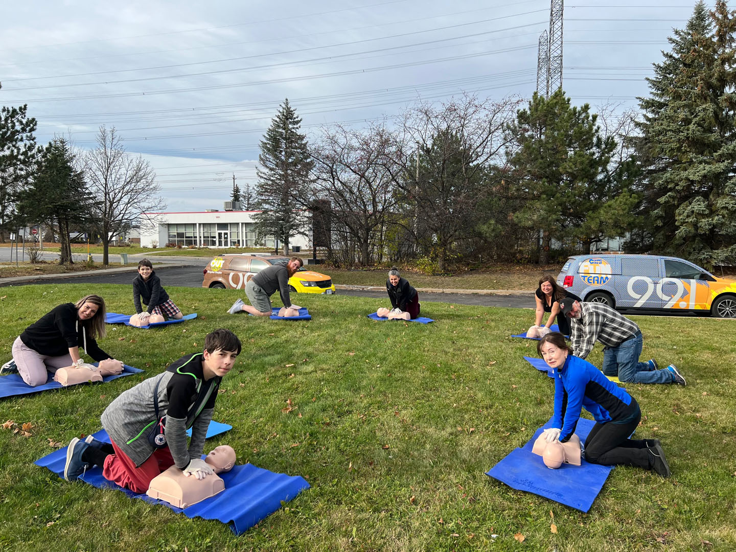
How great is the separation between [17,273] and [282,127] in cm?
2545

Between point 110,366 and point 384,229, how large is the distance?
70.5 feet

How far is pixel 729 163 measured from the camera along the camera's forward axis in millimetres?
20547

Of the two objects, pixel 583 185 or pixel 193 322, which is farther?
pixel 583 185

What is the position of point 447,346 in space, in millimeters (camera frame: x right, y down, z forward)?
(1421, 1266, 8070)

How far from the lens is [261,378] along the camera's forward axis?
20.8 feet

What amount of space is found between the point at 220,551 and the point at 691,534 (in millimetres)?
3214

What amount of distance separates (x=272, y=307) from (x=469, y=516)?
8740 millimetres

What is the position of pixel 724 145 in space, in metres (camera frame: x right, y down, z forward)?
(16.39, -6.00, 20.75)

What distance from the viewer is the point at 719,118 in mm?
21516

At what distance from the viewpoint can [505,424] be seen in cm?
499

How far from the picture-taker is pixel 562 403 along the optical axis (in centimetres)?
418

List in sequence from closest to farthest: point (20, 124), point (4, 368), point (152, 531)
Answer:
1. point (152, 531)
2. point (4, 368)
3. point (20, 124)

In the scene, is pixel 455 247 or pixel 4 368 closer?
pixel 4 368

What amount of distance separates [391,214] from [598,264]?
46.3ft

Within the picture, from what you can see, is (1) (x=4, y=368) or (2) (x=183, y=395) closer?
(2) (x=183, y=395)

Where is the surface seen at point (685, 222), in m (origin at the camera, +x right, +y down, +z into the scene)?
(14.91, -2.51, 21.22)

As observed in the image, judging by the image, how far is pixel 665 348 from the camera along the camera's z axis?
8195 millimetres

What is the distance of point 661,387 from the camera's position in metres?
6.14

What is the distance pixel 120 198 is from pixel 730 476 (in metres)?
33.1

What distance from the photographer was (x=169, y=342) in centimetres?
812

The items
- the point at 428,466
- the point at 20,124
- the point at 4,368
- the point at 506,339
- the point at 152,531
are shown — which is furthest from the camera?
the point at 20,124

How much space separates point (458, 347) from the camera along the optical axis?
804 cm
